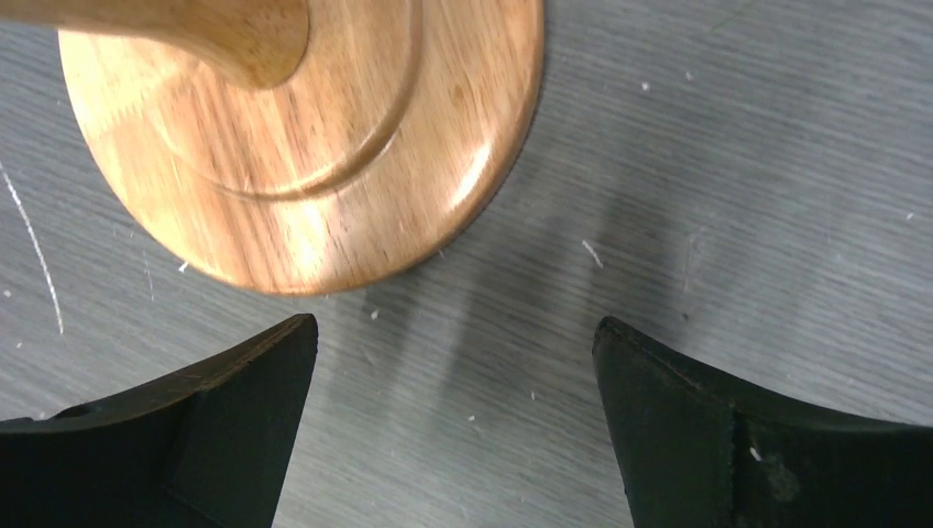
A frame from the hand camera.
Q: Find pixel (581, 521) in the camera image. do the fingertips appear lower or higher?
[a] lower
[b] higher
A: b
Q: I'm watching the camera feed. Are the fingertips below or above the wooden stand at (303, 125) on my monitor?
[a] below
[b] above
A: a
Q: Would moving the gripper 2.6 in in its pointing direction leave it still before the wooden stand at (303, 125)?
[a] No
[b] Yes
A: a
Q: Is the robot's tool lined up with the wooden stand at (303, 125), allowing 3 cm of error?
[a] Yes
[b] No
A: b
